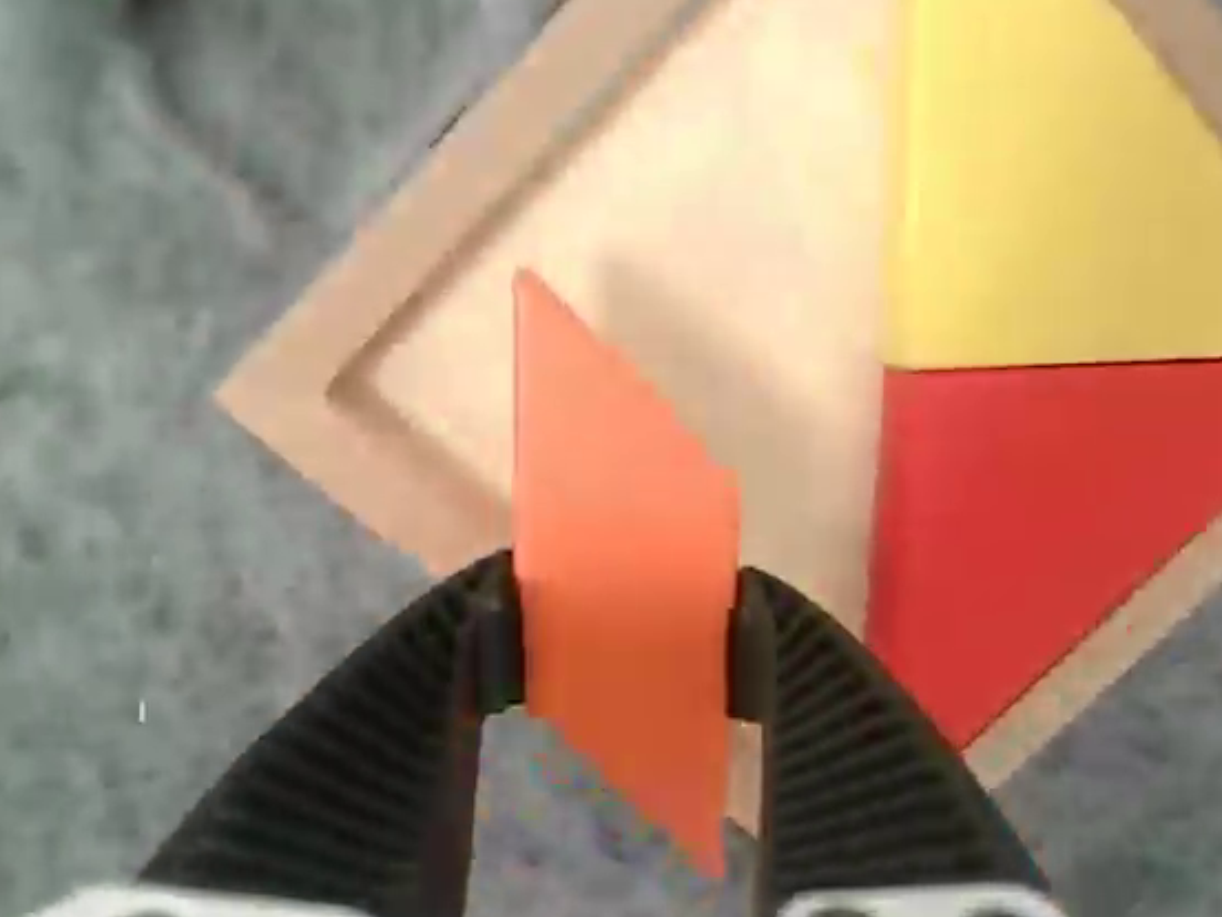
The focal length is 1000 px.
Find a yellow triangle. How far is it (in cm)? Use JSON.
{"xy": [1057, 193], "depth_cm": 12.9}
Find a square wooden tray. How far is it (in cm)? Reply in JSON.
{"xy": [306, 377], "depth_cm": 12.4}
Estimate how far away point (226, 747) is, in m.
0.143
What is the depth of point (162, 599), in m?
0.137
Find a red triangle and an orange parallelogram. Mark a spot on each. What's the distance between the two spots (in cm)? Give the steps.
Red triangle: pixel (1034, 503), depth: about 14.0 cm
Orange parallelogram: pixel (618, 545), depth: about 12.0 cm
Offset across the image: about 5.7 cm
Depth offset = 14.0 - 12.0 = 2.0 cm
Straight-line distance = sqrt(offset across the image^2 + depth offset^2) = sqrt(5.7^2 + 2.0^2) = 6.0 cm
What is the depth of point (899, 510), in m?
0.138
